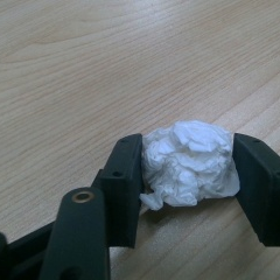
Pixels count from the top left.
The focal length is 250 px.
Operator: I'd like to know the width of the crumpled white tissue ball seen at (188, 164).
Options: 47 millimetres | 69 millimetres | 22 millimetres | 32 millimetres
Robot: 32 millimetres
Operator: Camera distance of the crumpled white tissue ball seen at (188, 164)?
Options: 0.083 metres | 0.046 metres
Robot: 0.083 metres
